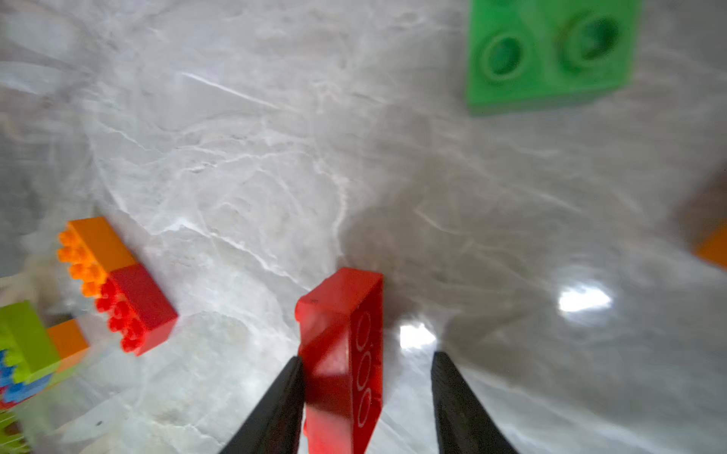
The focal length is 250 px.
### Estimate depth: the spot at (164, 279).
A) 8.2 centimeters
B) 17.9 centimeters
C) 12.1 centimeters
B)

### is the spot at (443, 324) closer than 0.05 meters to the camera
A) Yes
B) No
B)

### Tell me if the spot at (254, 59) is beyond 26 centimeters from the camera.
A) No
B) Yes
A)

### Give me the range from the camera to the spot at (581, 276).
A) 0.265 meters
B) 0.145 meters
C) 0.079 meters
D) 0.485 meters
C)

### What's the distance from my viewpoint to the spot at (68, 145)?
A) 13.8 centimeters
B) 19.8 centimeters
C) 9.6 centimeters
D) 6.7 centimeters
B)

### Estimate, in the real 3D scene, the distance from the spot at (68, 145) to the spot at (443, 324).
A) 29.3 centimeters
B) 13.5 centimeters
A)

